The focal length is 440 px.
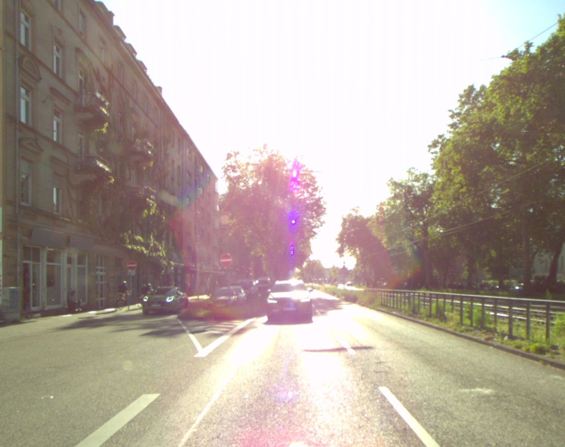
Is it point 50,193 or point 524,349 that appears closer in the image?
point 524,349

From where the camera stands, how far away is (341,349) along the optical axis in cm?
1023

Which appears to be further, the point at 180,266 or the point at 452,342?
the point at 180,266

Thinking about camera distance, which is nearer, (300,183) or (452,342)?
(452,342)

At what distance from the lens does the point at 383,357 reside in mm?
8913

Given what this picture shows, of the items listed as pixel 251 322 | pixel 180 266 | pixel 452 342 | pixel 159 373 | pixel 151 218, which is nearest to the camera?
pixel 159 373

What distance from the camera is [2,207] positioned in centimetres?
1816

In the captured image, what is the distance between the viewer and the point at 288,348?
1060 centimetres

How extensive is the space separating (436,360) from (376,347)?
211 cm

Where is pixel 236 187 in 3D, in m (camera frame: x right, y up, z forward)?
(-5.88, 4.39, 58.30)

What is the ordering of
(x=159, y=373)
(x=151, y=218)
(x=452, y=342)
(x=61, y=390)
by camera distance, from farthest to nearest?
(x=151, y=218)
(x=452, y=342)
(x=159, y=373)
(x=61, y=390)

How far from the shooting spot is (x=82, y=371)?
28.5ft

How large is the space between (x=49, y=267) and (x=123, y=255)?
8.25 m

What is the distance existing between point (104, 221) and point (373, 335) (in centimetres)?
2103

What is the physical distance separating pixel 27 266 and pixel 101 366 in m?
16.4

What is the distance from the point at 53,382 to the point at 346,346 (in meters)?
6.45

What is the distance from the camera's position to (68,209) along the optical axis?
76.7ft

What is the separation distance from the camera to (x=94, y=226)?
1025 inches

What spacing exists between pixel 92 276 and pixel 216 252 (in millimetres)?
41637

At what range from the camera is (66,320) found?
19.9 meters

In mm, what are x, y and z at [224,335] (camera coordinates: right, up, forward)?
(-1830, -3580, 13706)

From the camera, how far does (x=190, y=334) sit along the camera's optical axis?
14409 mm

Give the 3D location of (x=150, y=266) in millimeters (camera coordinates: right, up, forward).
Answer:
(-10952, -3711, 36578)
